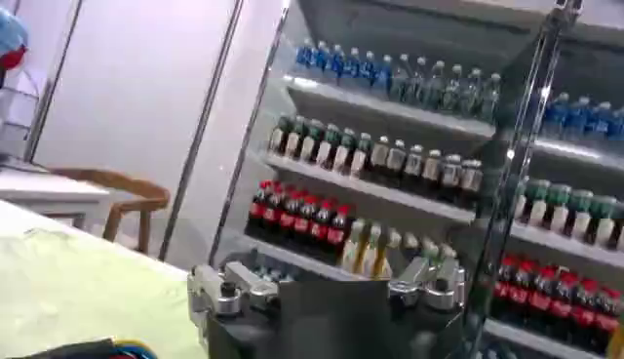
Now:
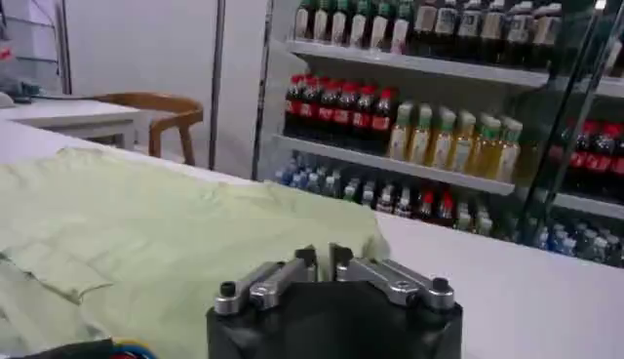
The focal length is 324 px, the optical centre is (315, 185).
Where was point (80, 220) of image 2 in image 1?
[47, 308]
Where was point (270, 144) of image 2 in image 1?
[230, 241]
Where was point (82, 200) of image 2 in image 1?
[49, 286]
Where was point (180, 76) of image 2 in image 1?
[153, 162]
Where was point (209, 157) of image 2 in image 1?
[163, 243]
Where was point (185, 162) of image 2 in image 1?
[139, 247]
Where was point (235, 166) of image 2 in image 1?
[189, 257]
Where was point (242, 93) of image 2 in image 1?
[209, 187]
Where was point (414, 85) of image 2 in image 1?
[368, 204]
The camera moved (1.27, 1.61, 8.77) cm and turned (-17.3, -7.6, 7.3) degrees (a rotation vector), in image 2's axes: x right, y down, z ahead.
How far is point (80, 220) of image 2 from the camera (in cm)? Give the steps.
Same point in image 1: (47, 308)
Lens distortion: small
Without the rotation = (47, 308) rotated by (17.3, 7.6, -7.3) degrees = (137, 224)
Shift in x = 137 - 80 = 57 px
Pixels from centre = 137 - 315 = -178 px
Depth = (focal length * move right - pixels from centre * move ahead) / shift = (324 * 1.27 - (-178) * 8.77) / 57 = (411.48 - (-1561.06)) / 57 = 1972.54 / 57 = 34.6 cm
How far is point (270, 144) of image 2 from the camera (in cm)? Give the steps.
Same point in image 1: (230, 241)
Lens distortion: small
Without the rotation = (230, 241) rotated by (17.3, 7.6, -7.3) degrees = (277, 150)
Shift in x = 277 - 270 = 7 px, too small to triangulate
Depth ~ 127.5 cm
